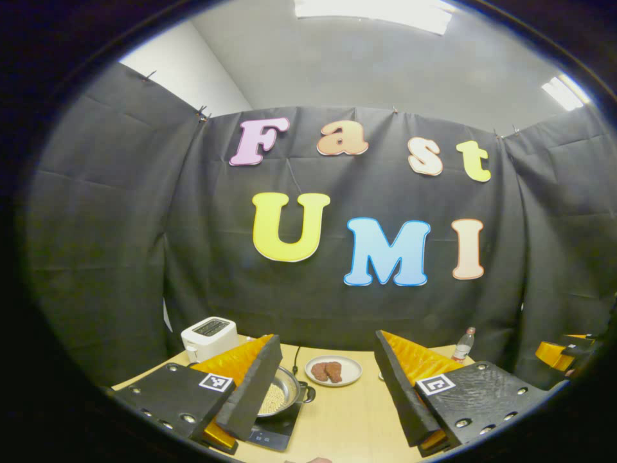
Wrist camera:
I'd like to know which is nearer the camera: the spot at pixel <180, 315> or the spot at pixel <429, 312>. Answer: spot at pixel <429, 312>
I'd like to know which is nearer the camera: the spot at pixel <239, 102> or the spot at pixel <402, 252>. Answer: spot at pixel <402, 252>
I'd like to know which is nearer the camera: the spot at pixel <480, 126> or the spot at pixel <312, 186>. Answer: spot at pixel <312, 186>
Work out how far the spot at pixel <182, 147> is from the camera's viewpoint. Use metres. Answer: 1.011
distance from the spot at pixel <180, 315> to the spot at pixel <429, 312> in metres? Answer: 1.329
